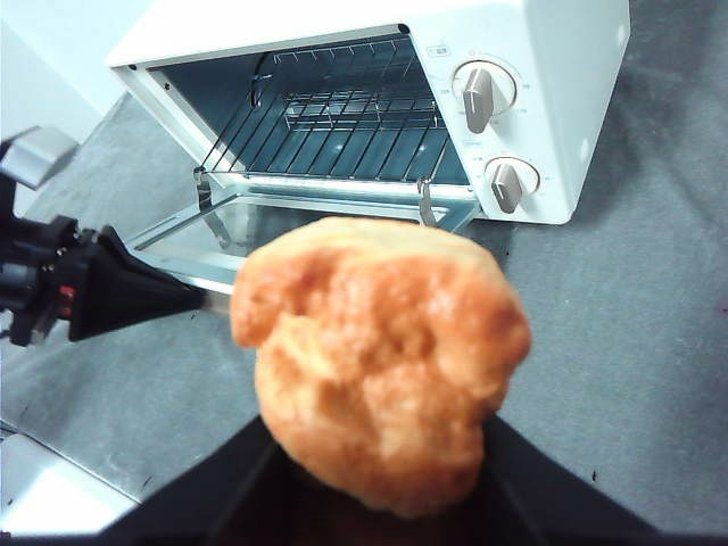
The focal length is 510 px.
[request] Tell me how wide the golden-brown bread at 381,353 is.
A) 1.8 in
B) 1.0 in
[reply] A)
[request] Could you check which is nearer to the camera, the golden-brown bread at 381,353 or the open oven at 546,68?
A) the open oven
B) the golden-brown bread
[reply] B)
